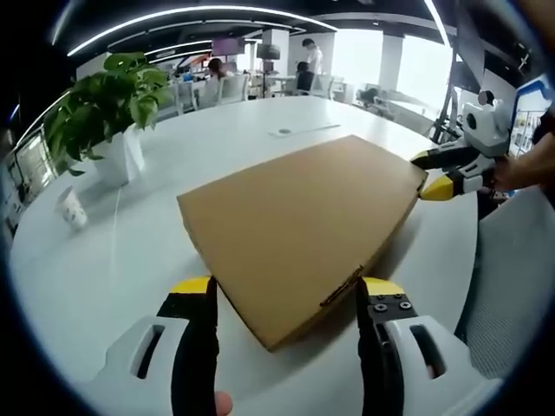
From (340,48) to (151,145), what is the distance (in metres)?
6.04

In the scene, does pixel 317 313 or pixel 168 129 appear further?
pixel 168 129

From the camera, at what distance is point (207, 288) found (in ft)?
0.30

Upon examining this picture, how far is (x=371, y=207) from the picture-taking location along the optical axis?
15.4cm

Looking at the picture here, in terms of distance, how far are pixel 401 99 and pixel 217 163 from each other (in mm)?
4859

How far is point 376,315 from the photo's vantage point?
0.06 m

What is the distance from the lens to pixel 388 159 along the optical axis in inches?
9.09

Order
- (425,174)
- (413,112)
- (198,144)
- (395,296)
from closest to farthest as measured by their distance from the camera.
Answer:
(395,296) < (425,174) < (198,144) < (413,112)

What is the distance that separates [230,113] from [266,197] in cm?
70.4

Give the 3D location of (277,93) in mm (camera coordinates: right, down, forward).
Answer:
(-203, -2626, 3942)

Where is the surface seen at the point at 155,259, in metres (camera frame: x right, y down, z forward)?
(-0.178, 0.080, 0.196)

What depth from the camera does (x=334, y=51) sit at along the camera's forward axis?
416.4cm

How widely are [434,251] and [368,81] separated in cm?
542.2

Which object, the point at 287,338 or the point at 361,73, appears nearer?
the point at 287,338

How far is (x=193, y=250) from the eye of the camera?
21.7 centimetres

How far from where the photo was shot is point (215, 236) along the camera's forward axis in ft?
0.41

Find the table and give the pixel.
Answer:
(130,261)

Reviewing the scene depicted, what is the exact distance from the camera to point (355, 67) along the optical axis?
13.003ft
